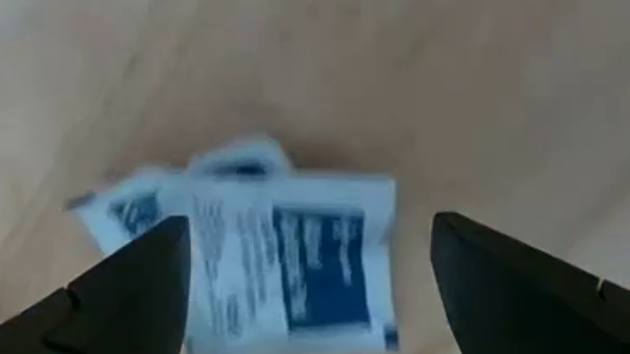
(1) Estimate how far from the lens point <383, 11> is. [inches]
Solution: 4.0in
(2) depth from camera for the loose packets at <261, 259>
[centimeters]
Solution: 11.9cm
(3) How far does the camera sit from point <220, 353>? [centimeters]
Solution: 13.2cm
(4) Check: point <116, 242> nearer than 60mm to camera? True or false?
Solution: false
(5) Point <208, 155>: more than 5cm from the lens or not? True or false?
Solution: true
